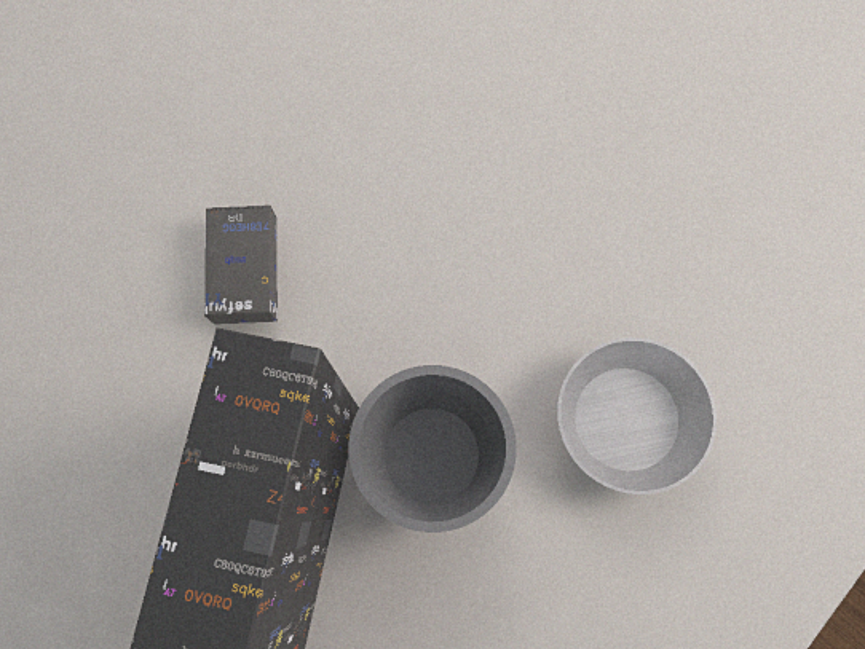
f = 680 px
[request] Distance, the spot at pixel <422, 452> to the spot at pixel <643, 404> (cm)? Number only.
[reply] 12
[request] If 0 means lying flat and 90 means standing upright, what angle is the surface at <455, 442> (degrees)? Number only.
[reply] 0
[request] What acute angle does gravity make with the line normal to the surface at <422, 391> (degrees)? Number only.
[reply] 79
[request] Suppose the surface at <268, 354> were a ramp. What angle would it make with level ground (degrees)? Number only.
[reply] 0
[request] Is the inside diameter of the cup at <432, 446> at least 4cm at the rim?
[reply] yes
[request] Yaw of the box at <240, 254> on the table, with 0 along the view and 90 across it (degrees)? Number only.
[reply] 5
